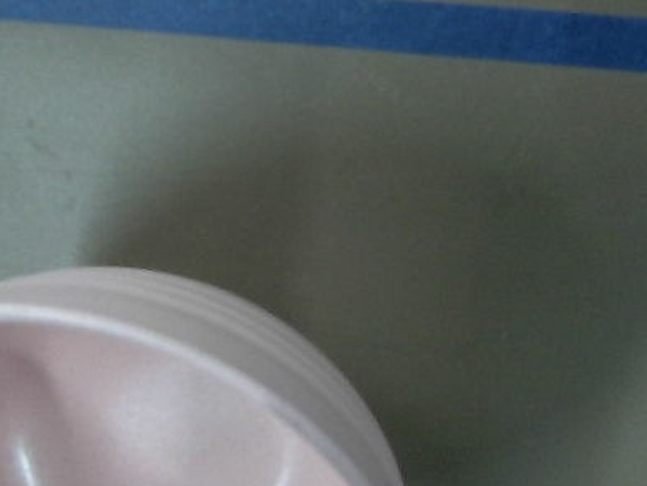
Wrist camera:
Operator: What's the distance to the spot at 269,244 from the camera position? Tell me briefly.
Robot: Roughly 0.174 m.
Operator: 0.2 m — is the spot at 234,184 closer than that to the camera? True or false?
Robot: True
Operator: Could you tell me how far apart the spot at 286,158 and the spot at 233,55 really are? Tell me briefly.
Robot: Approximately 0.024 m.
